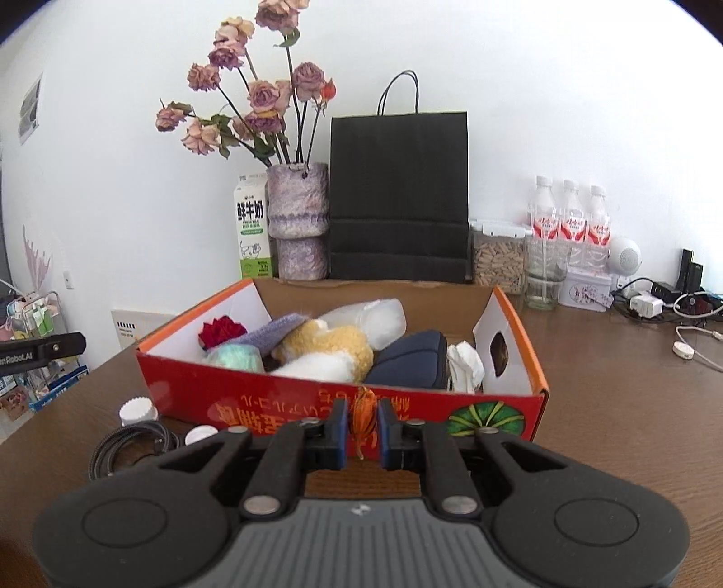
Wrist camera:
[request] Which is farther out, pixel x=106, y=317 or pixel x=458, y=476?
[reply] Pixel x=106, y=317
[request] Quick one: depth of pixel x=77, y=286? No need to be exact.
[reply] 1099 millimetres
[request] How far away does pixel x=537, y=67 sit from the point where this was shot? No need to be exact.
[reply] 466 millimetres
